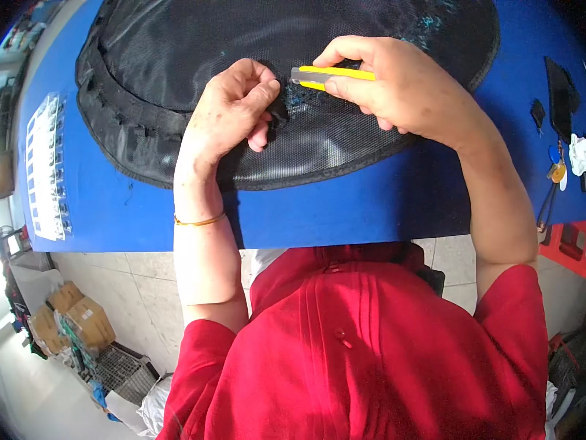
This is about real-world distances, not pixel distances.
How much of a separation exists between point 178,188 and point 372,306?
0.23 meters

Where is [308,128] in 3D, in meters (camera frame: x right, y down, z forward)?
(0.018, -0.105, 0.241)

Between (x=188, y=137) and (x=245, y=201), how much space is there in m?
0.12

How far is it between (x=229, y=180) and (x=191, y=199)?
0.222 feet

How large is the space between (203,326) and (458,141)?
33.3cm

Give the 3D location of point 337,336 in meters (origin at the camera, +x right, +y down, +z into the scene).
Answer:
(0.040, 0.101, 0.175)

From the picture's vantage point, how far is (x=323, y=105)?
0.748 ft

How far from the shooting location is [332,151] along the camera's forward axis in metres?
0.24

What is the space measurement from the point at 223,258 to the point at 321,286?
0.423 ft

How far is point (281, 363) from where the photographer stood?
0.16m

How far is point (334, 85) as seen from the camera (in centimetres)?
17.6

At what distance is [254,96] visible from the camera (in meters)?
0.20

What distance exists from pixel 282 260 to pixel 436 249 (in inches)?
35.27

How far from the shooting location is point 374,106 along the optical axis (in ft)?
0.48

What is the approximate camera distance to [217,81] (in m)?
0.18

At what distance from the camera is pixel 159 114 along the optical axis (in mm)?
262

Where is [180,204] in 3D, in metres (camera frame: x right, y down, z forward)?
(-0.124, -0.019, 0.225)

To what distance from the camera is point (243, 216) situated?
0.29 m
